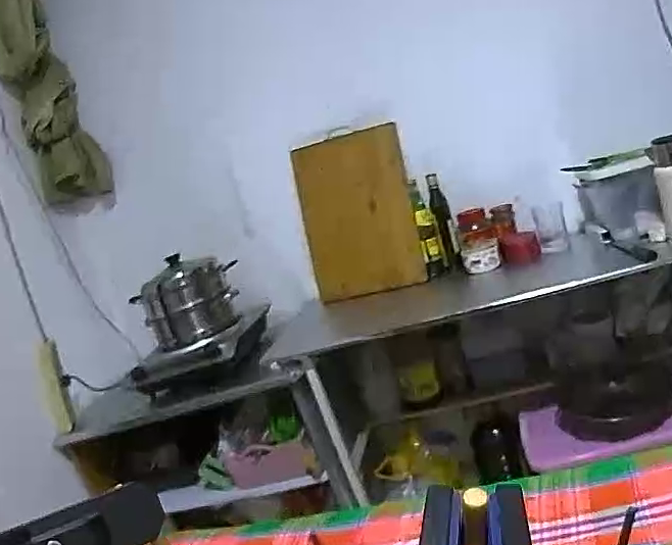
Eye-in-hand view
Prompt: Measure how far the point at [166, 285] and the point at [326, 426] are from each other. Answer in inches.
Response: About 20.9 inches

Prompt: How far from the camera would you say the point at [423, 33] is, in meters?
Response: About 1.603 meters

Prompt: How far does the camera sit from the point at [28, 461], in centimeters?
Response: About 139.1 centimeters

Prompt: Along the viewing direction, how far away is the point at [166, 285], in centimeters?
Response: About 153.9 centimeters

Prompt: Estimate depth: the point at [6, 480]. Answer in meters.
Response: About 1.316 meters

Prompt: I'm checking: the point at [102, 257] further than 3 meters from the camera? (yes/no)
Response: No

